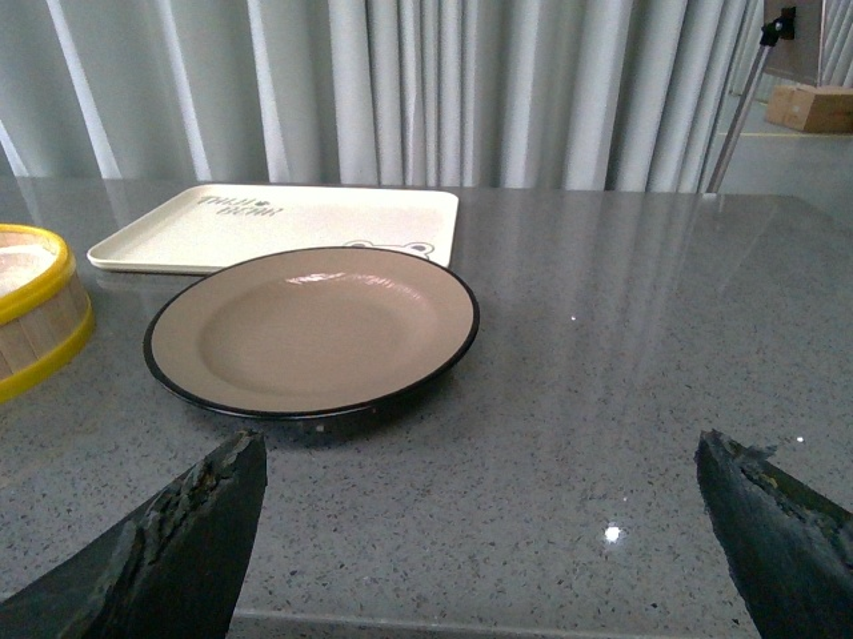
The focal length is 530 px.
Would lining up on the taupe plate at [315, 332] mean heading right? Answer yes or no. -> No.
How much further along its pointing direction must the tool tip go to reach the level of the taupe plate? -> 0.271 meters.
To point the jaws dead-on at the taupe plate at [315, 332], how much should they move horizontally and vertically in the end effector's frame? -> Left by 0.094 meters, down by 0.136 meters.
